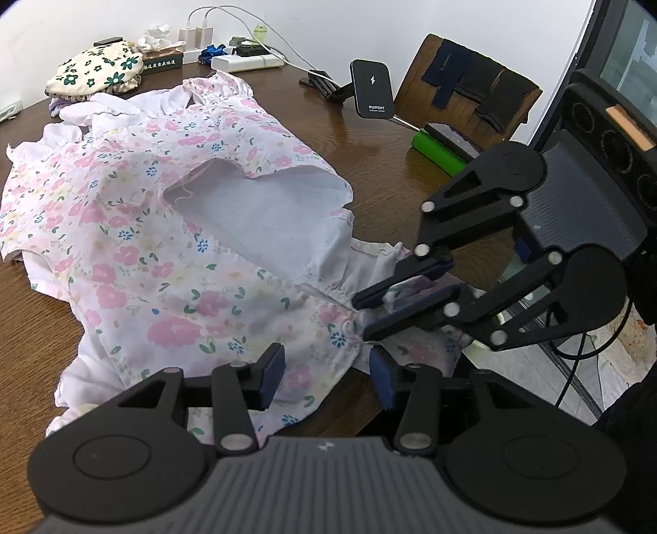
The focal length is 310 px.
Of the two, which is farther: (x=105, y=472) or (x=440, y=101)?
(x=440, y=101)

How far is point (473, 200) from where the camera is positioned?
16.3 centimetres

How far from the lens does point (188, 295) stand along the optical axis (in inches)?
6.69

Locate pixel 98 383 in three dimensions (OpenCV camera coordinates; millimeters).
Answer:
(-118, 55, 117)

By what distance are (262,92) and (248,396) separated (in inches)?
19.22

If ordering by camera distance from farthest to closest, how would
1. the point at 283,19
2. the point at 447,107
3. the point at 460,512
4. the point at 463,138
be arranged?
the point at 447,107
the point at 283,19
the point at 463,138
the point at 460,512

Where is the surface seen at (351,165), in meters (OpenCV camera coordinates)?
(0.023, -0.121, 0.326)

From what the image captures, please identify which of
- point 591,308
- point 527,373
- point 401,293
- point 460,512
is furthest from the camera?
point 527,373

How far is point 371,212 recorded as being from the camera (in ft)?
0.912

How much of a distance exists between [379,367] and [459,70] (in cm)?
93.6

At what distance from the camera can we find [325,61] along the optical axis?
0.809 meters

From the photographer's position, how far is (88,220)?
6.20 inches

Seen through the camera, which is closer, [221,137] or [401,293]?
[401,293]

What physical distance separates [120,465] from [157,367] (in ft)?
0.308

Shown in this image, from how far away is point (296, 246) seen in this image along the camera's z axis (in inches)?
8.85

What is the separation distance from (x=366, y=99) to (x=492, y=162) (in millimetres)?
265

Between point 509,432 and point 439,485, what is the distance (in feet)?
0.074

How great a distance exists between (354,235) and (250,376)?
0.176m

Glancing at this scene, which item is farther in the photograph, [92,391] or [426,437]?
[92,391]

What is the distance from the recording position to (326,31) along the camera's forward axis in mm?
717

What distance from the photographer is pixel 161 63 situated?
0.453 m

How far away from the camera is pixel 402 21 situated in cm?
82.8

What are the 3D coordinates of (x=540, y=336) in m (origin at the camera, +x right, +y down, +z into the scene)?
(0.099, 0.029, 0.119)
